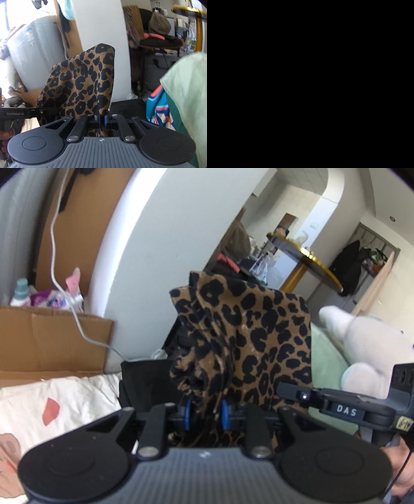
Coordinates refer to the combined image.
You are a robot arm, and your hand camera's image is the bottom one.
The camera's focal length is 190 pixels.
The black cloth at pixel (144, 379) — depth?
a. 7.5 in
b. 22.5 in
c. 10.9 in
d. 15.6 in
b.
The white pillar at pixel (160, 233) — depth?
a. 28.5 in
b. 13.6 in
b.
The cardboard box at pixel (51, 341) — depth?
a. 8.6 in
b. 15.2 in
b.
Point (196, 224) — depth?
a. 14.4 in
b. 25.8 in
a.
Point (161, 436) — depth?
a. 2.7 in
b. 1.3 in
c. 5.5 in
a.
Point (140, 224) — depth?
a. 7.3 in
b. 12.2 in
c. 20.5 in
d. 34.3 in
b.
